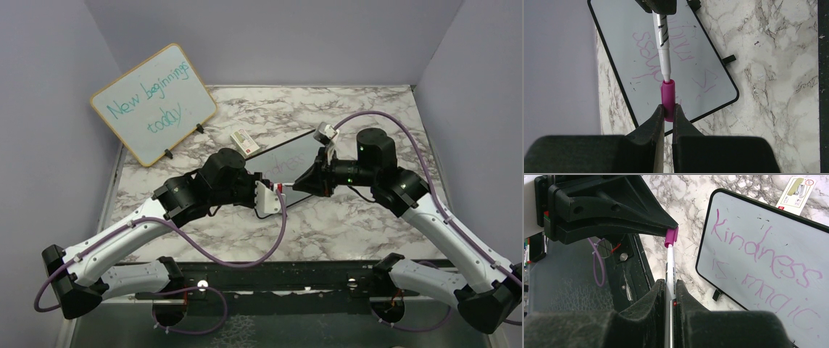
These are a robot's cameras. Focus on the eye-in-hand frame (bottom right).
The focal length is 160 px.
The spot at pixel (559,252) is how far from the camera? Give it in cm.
About 64.9 centimetres
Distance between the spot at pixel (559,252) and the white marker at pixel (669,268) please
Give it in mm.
About 693 millimetres
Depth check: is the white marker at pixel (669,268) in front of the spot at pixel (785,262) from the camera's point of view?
Yep
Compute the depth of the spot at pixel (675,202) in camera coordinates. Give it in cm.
About 52.6 centimetres
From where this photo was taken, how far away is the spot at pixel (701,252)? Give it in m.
About 0.354 metres
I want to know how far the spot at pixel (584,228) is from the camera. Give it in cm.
About 14.6 centimetres
